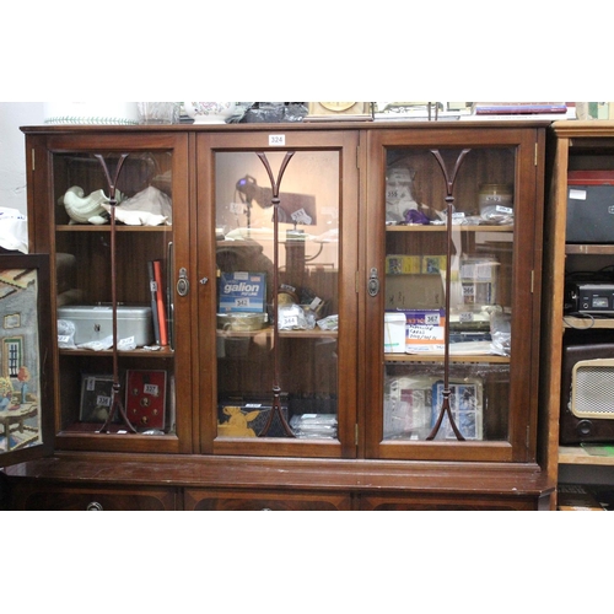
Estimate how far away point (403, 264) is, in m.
1.723
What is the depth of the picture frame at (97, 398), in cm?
183.0
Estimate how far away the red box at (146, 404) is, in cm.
182.4
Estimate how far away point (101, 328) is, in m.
1.807
